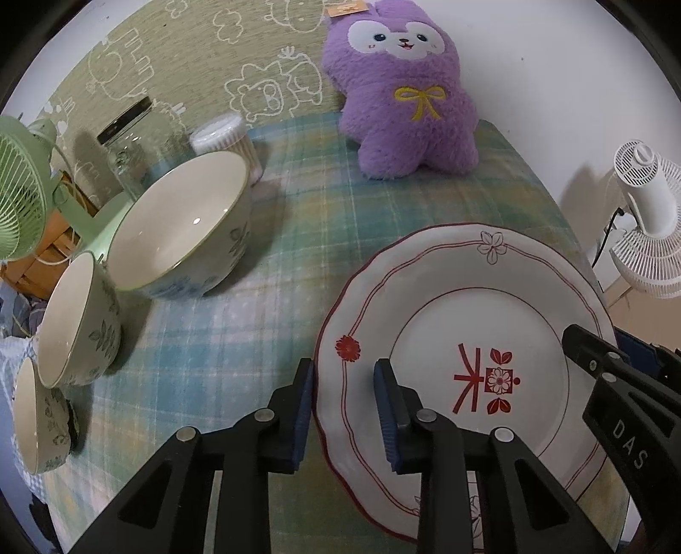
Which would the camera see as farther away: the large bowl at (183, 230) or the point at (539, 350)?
The large bowl at (183, 230).

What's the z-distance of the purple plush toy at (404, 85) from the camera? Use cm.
15.5 centimetres.

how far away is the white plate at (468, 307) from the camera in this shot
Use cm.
14.4 centimetres.

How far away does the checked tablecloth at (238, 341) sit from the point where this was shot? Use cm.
16.4 centimetres.

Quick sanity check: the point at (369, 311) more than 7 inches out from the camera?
No.

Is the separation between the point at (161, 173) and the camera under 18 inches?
Yes.

